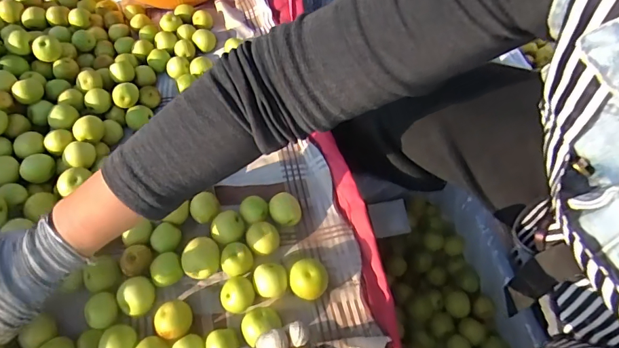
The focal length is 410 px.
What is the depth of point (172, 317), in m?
0.377
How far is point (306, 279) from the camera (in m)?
0.386
